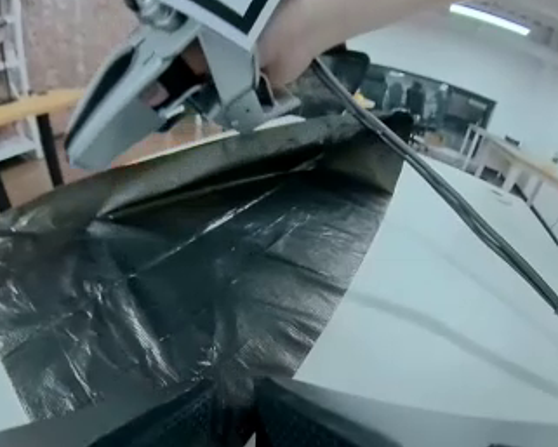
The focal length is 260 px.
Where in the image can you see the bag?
(186, 268)

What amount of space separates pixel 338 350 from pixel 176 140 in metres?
3.378

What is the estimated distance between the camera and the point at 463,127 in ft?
14.758

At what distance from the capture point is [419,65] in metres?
4.693

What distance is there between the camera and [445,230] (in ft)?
1.011

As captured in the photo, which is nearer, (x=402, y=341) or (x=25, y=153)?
(x=402, y=341)

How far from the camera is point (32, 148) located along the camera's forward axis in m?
2.000

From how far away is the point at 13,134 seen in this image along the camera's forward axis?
78.80 inches

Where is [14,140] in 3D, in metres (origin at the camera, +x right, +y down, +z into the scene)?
(-2.842, -1.020, 1.963)

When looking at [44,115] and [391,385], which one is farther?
[44,115]

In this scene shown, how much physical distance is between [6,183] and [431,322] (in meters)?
2.851

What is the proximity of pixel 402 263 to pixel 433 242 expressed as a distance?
0.072m

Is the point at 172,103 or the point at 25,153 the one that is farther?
the point at 25,153

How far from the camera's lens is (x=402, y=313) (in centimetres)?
18.4

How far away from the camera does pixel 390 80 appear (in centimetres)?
447.5

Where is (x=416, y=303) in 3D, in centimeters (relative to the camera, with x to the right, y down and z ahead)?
(10.9, 6.0, 19.5)

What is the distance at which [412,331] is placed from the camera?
17.1cm

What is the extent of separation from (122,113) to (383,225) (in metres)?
0.262
